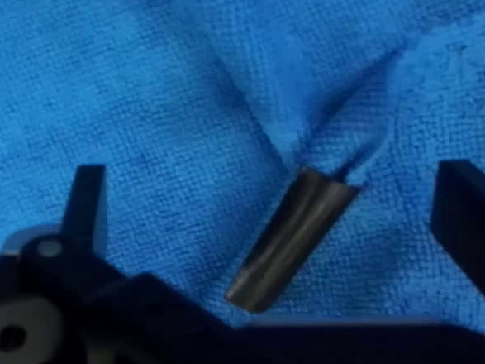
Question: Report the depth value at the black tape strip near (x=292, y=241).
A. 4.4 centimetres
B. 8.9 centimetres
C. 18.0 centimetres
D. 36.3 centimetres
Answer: C.

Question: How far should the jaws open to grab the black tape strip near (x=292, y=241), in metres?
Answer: 0.015 metres.

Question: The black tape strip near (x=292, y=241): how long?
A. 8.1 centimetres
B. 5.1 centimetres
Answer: B.

